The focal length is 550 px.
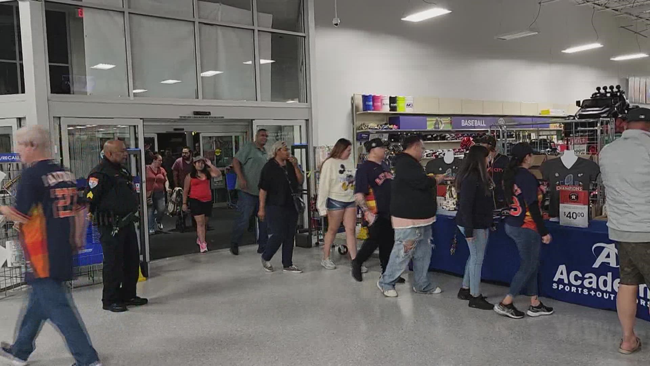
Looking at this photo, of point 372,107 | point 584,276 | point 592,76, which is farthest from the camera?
point 592,76

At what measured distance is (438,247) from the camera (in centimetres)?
572

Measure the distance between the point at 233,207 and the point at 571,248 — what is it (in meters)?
5.99

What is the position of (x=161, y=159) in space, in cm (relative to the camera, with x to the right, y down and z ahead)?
(-240, -35, 810)

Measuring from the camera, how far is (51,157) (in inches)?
134

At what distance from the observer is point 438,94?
11.5 m

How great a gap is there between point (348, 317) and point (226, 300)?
127 cm

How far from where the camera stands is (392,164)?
839 cm

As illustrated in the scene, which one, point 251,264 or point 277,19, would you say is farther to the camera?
point 277,19

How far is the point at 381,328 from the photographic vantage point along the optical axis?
4164 mm

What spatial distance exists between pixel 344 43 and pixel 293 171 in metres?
4.38

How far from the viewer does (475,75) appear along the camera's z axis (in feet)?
40.1

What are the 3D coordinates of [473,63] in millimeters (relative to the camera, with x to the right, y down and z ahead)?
(3280, -2630, 12188)

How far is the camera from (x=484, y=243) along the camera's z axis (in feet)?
14.8

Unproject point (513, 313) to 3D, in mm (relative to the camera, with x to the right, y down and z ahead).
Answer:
(1445, 1001, 4250)

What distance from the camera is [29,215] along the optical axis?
3176mm

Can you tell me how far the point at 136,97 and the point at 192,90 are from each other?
2.71ft

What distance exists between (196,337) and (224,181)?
4831 mm

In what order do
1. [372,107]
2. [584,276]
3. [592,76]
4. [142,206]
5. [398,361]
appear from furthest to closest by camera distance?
[592,76] → [372,107] → [142,206] → [584,276] → [398,361]

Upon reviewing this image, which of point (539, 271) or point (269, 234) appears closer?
point (539, 271)

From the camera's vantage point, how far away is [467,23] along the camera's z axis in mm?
12023

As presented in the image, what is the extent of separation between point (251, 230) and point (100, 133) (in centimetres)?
261

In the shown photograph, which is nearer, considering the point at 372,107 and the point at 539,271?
the point at 539,271
